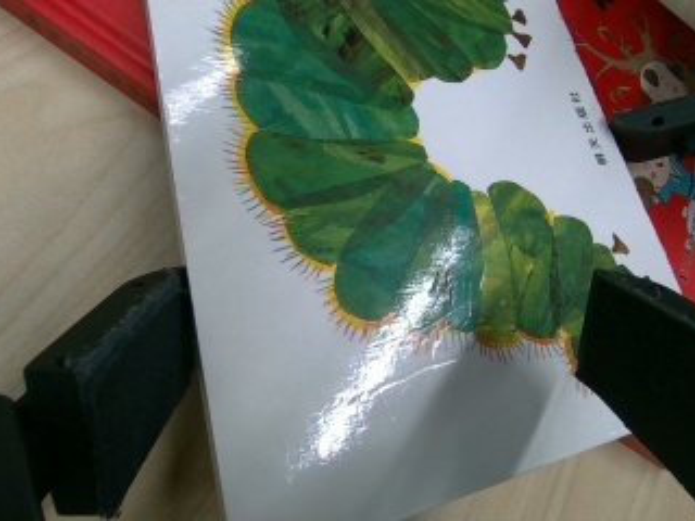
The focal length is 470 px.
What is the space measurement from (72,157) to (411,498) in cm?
10.9

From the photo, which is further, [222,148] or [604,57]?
[604,57]

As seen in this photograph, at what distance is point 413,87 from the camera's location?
0.374 ft

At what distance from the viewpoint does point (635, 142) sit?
0.143 m

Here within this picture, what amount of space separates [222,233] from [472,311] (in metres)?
0.053

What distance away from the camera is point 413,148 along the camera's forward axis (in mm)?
107

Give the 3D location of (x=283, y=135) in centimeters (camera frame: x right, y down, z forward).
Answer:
(-1.3, -2.6, 9.8)

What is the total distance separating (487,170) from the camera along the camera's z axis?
11.3 cm

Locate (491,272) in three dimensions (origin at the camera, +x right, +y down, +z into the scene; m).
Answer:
(0.031, 0.003, 0.103)

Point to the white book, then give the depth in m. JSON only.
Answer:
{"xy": [374, 218], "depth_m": 0.099}

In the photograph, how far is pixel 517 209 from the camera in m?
0.112

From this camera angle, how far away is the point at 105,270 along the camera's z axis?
0.110 meters

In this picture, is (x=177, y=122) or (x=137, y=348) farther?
(x=177, y=122)

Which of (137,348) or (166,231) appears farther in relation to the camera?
(166,231)

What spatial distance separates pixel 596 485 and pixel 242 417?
111 mm

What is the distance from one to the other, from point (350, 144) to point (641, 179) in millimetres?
117

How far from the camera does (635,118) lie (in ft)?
0.454

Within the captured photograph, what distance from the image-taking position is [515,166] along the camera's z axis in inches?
4.62
